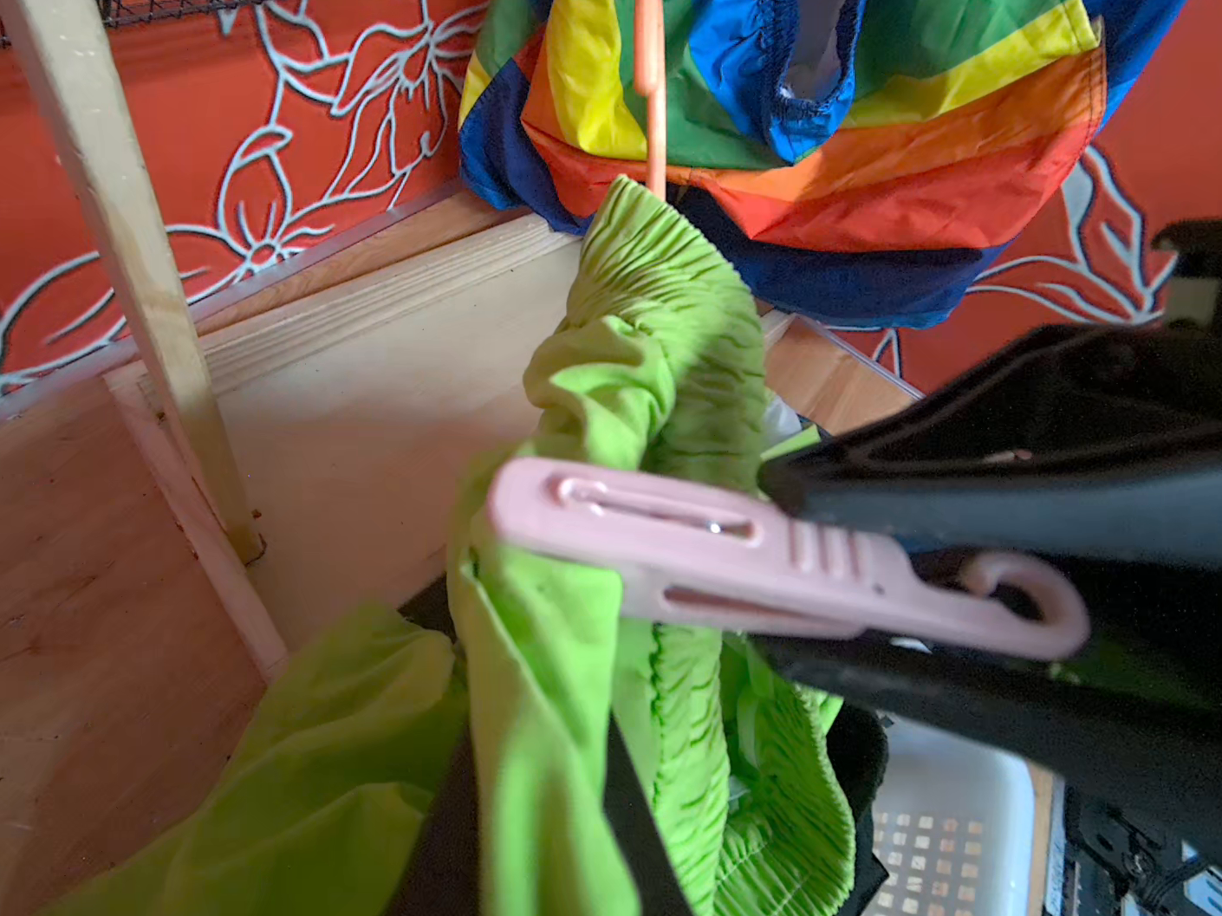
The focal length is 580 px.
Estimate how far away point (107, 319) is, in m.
0.455
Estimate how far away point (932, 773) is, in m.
0.327
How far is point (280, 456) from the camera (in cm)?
42.3
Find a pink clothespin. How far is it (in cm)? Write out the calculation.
Location: (755, 561)
Opposite edges: (774, 635), (797, 520)
Size in the image = sqrt((797 - 774)^2 + (635 - 520)^2) = 117 px
Actual size ≈ 1.9 cm
Depth = focal length * actual size / size in the image = 580 * 1.9 / 117 = 9.4 cm
